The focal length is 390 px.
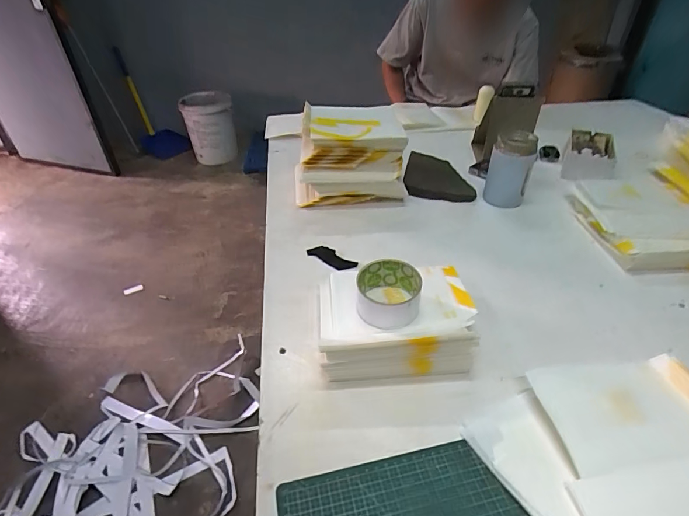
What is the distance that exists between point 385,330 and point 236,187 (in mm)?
2400

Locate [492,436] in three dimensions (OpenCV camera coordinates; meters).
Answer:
(0.156, 0.189, 0.415)

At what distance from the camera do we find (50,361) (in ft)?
4.74

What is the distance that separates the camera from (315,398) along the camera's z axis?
0.46 meters

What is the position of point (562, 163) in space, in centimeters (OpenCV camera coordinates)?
(52.3, -22.8, 94.6)

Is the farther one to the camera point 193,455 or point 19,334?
point 19,334

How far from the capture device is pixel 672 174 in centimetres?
80.9

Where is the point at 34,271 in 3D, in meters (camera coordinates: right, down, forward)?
(-1.567, 0.069, 1.990)

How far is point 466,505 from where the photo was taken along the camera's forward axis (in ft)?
1.20

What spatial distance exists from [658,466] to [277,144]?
1.02 metres

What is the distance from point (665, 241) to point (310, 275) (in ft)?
1.92

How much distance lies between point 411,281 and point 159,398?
105.3 centimetres

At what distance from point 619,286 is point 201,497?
104.6cm

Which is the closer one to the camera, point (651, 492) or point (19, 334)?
point (651, 492)

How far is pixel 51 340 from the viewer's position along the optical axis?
1.53 meters

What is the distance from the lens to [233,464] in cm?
108.1

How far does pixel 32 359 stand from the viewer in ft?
4.86

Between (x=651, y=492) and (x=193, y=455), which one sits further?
(x=193, y=455)

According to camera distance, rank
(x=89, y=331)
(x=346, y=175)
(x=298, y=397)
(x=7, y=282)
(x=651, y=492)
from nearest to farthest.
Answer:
(x=651, y=492), (x=298, y=397), (x=346, y=175), (x=89, y=331), (x=7, y=282)

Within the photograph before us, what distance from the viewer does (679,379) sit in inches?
16.44

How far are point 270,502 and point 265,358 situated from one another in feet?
0.56

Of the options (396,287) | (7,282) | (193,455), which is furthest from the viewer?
(7,282)

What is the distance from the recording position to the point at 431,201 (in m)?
0.82
